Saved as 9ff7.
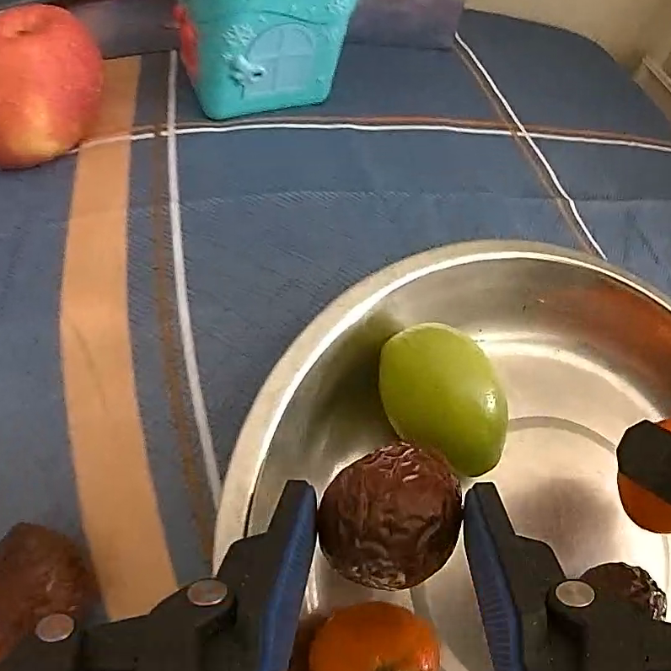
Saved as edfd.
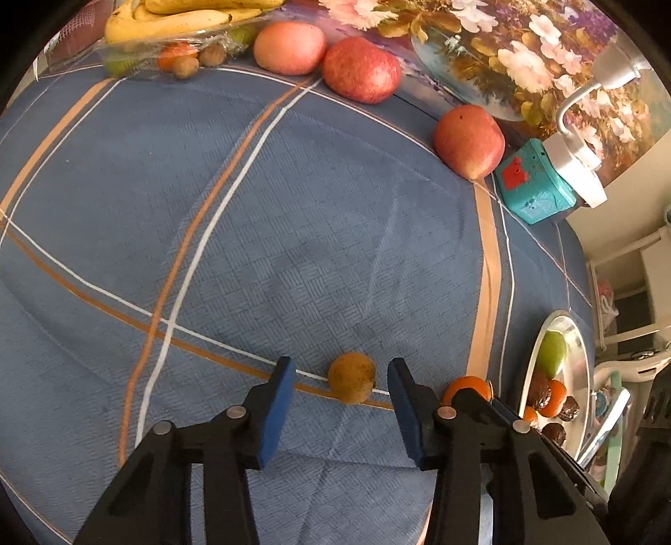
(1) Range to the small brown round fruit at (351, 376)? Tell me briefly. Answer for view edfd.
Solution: The camera is 11.3 cm from the small brown round fruit at (351, 376).
